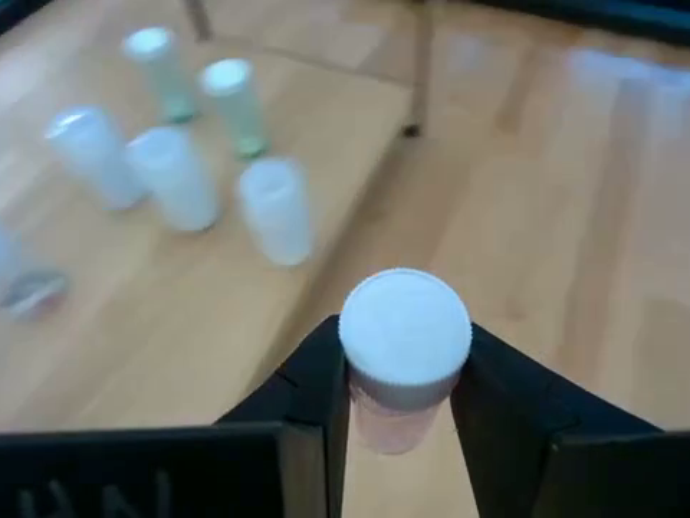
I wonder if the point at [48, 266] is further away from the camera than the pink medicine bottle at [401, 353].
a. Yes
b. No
a. Yes
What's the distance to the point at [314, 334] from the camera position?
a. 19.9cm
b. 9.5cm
b. 9.5cm
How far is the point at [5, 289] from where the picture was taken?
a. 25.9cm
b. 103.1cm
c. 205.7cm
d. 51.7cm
a. 25.9cm
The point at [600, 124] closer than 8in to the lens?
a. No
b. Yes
a. No
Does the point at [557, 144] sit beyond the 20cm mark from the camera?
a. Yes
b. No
a. Yes
